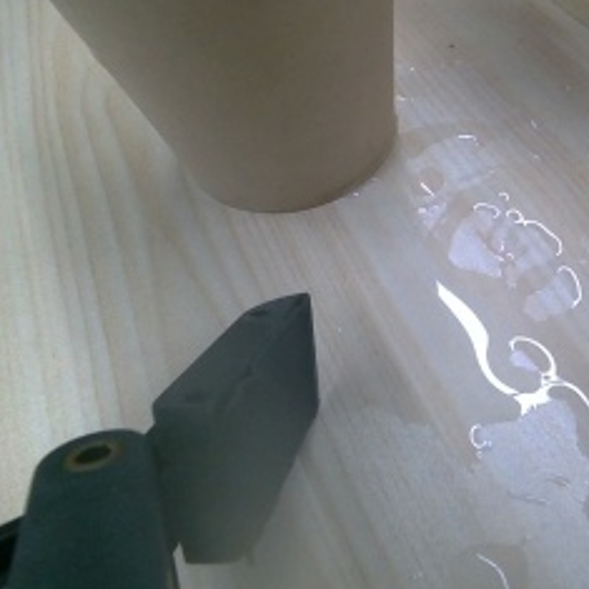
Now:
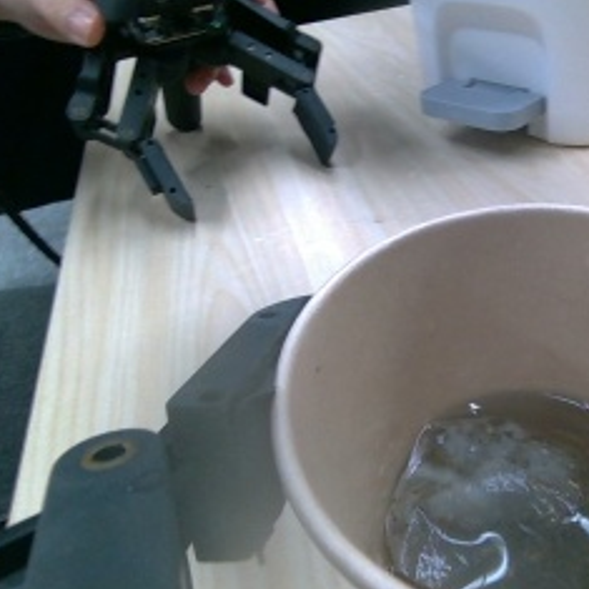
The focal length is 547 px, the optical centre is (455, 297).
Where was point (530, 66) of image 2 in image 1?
out of view
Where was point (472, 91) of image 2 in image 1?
out of view
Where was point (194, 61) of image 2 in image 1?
out of view
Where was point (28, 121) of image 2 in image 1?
out of view
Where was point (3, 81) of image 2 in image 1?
out of view
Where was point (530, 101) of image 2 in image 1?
out of view
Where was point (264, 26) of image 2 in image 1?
out of view
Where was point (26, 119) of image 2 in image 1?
out of view
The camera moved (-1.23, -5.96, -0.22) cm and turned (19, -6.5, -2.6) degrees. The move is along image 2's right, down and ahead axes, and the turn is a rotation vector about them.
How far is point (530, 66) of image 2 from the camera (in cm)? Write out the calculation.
Match in image 1: out of view, so can't triangulate
Estimated depth ≈ 30.1 cm
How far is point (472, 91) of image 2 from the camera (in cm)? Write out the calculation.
Match in image 1: out of view, so can't triangulate
Estimated depth ≈ 31.8 cm
